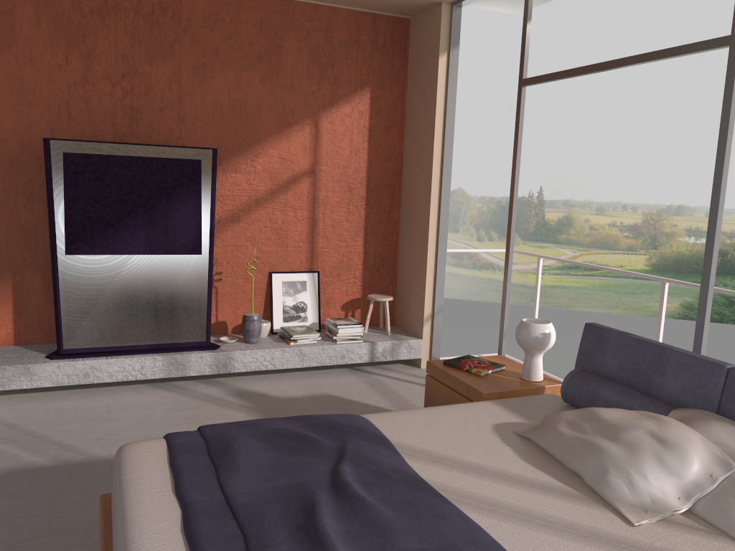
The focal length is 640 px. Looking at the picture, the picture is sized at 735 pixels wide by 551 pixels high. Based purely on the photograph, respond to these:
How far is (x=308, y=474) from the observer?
226cm

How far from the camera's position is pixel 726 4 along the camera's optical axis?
63.3ft

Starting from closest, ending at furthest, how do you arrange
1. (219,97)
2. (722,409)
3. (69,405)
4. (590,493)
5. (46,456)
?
1. (590,493)
2. (722,409)
3. (46,456)
4. (69,405)
5. (219,97)

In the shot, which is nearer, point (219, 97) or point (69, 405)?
point (69, 405)

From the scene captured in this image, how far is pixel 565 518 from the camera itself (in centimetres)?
211

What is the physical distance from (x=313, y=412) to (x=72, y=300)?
6.35 ft

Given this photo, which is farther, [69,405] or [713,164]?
[713,164]

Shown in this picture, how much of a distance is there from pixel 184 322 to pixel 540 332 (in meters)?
2.78

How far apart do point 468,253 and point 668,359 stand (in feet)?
64.6

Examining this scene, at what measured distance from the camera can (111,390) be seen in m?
4.81

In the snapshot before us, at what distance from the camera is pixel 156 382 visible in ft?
16.5

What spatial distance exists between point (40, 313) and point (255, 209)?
6.20ft

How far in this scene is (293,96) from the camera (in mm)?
5509

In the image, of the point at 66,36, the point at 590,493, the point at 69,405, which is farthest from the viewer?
the point at 66,36

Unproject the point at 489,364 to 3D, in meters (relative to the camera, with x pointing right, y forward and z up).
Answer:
(0.74, 3.84, -0.53)

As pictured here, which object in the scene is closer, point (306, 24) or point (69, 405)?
point (69, 405)

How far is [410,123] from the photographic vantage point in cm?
585

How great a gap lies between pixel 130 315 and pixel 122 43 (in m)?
2.10

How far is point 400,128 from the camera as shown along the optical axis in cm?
595

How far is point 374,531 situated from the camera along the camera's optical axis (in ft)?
6.25

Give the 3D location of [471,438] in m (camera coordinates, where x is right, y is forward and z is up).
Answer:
(0.45, 2.75, -0.70)

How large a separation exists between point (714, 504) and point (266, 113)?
14.6ft

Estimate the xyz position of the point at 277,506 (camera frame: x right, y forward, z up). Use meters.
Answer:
(-0.29, 2.04, -0.74)
